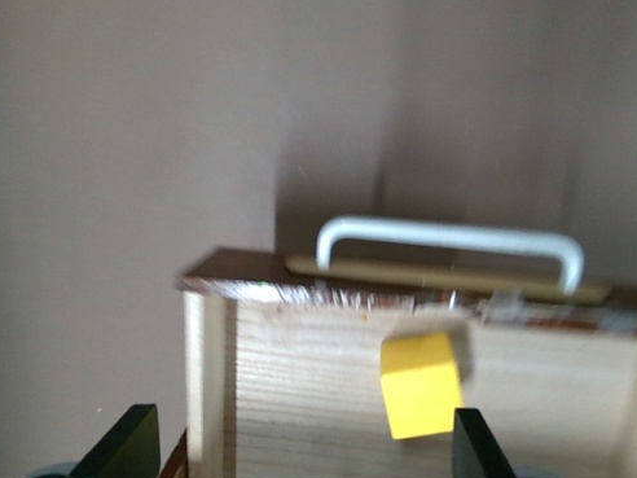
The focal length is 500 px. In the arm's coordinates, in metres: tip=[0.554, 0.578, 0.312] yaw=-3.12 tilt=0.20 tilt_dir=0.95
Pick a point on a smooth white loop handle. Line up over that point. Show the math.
Smooth white loop handle: at (361, 228)
Spot straight below the gripper: (369, 208)
Error right in the picture ~ 0.003 m
Error up in the picture ~ 0.019 m (as if seen from straight overhead; perspective puts the point's pixel below the landing spot)
Picture right, in the arm's axes = (cos(yaw), sin(yaw)) = (cos(-3.12), sin(-3.12)) = (-1.000, -0.022)
Picture up, in the arm's axes = (-sin(yaw), cos(yaw)) = (0.022, -1.000)
Move = error right * picture right + error up * picture up = 0.003 * (-1.000, -0.022) + 0.019 * (0.022, -1.000) = (-0.003, -0.019) m
New position = tip + move = (0.554, 0.578) + (-0.003, -0.019) = (0.551, 0.559) m
Distance to move = sqrt((-0.003)**2 + (-0.019)**2) = 0.019 m
Already lined up (within 0.02 m)? 0.019 < 0.02, so yes
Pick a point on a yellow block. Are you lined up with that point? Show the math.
Yellow block: at (420, 368)
Spot straight below the gripper: (369, 208)
Error right in the picture ~ 0.043 m
Error up in the picture ~ -0.075 m
Picture right, in the arm's axes = (cos(yaw), sin(yaw)) = (cos(-3.12), sin(-3.12)) = (-1.000, -0.022)
Picture up, in the arm's axes = (-sin(yaw), cos(yaw)) = (0.022, -1.000)
Move = error right * picture right + error up * picture up = 0.043 * (-1.000, -0.022) + (-0.075) * (0.022, -1.000) = (-0.045, 0.074) m
New position = tip + move = (0.554, 0.578) + (-0.045, 0.074) = (0.509, 0.652) m
Distance to move = sqrt((-0.045)**2 + 0.074**2) = 0.087 m
Lined up (within 0.02 m)? 0.087 >= 0.02, so no
